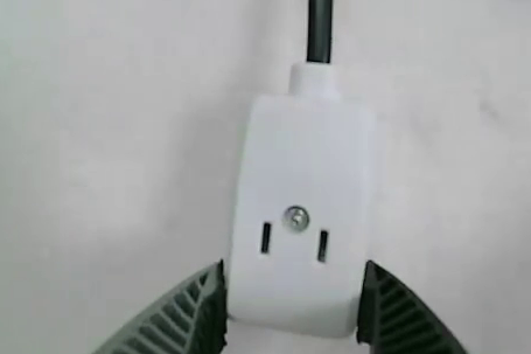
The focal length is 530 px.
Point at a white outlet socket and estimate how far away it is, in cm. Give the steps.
Location: (302, 188)
Edges: (291, 330), (316, 64)
Size in the image = √((316 − 291)² + (330 − 64)²) = 267 px
Physical size ≈ 5.6 cm
Depth = focal length × physical size ÷ size in the image = 530 × 5.6 ÷ 267 = 11.1 cm
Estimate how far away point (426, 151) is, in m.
0.148
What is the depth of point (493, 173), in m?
0.149
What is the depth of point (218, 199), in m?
0.156
